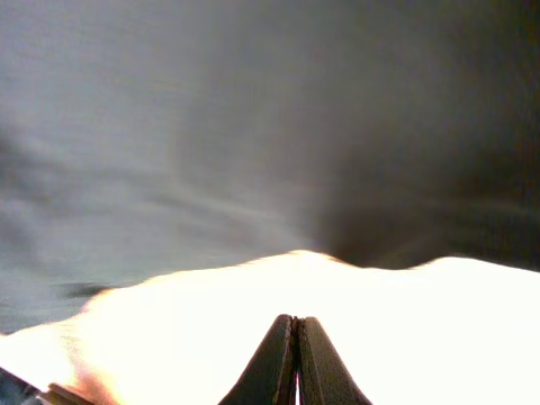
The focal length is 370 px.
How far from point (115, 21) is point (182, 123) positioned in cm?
4.2

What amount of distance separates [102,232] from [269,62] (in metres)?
0.153

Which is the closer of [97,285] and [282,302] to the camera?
[282,302]

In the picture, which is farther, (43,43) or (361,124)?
(43,43)

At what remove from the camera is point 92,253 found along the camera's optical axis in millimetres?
231

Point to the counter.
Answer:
(413, 326)

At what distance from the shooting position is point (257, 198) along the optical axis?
142 mm

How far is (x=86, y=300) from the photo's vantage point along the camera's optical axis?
11.25 inches

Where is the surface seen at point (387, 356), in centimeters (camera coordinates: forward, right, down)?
(14.8, 4.9, 6.4)

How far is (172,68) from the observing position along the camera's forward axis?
5.13 inches

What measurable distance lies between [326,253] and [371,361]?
0.057 m

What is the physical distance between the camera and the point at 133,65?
140mm

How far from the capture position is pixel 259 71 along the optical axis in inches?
4.46

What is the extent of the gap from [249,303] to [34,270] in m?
0.179

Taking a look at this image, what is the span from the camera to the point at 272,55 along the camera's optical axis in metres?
0.108

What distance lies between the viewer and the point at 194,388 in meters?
0.267

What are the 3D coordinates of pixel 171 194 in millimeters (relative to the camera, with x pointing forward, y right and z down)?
(168, -44, -4)

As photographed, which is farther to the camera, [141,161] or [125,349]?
[125,349]
